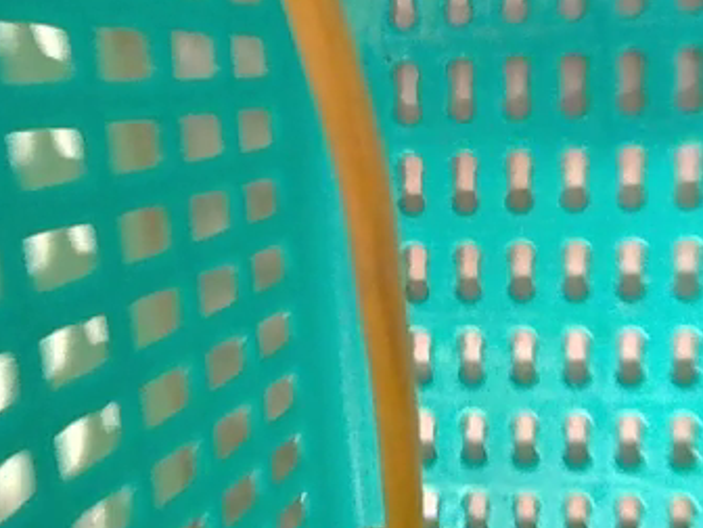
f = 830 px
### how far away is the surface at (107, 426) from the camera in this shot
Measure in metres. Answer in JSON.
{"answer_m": 0.103}

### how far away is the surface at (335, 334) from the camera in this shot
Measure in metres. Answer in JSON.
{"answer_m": 0.153}

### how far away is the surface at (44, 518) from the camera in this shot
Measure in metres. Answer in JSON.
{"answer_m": 0.093}

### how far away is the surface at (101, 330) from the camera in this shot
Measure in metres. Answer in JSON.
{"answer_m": 0.102}

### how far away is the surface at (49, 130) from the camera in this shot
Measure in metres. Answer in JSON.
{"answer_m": 0.095}

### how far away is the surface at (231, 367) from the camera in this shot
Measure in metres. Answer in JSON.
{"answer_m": 0.127}

